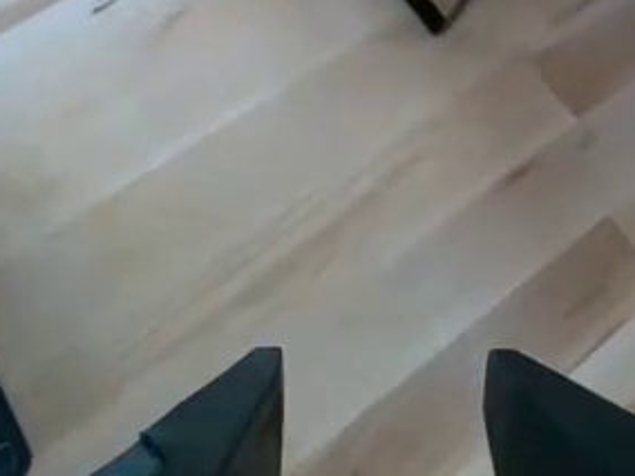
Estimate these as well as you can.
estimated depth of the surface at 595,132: 14 inches
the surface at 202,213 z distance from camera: 12 inches
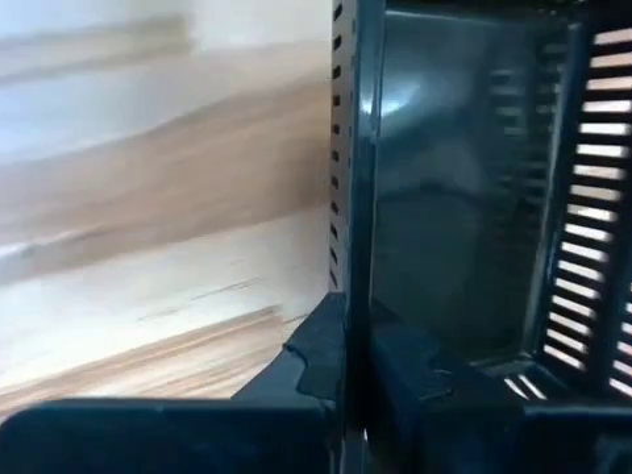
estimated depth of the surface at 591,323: 6 inches
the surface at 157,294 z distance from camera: 6 inches
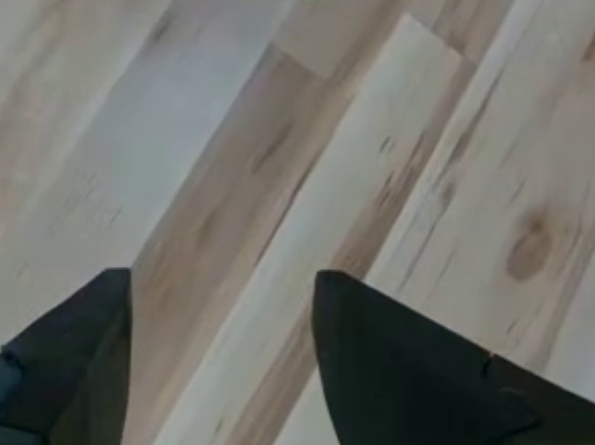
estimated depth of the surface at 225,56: 11 inches
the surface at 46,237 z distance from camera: 10 inches
